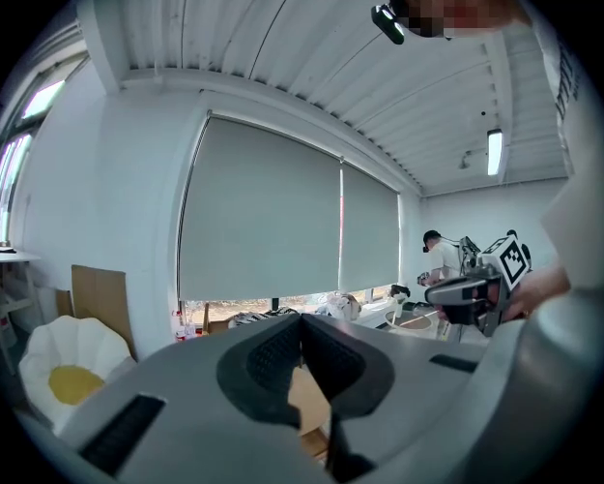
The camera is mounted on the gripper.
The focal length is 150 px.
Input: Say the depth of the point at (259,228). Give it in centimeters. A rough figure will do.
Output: The distance from the camera to the point at (259,228) is 134 centimeters.
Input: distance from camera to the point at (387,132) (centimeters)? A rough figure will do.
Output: The range from the camera to the point at (387,132) is 159 centimeters.
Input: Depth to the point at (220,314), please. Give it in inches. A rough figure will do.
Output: From the viewpoint of this photo, the point at (220,314) is 55 inches away.
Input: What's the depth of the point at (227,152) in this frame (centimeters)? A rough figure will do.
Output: Measured from the camera, the point at (227,152) is 119 centimeters away.
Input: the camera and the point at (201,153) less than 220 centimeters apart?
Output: Yes.
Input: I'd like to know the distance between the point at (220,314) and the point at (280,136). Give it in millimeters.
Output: The point at (220,314) and the point at (280,136) sit about 2122 millimeters from each other.
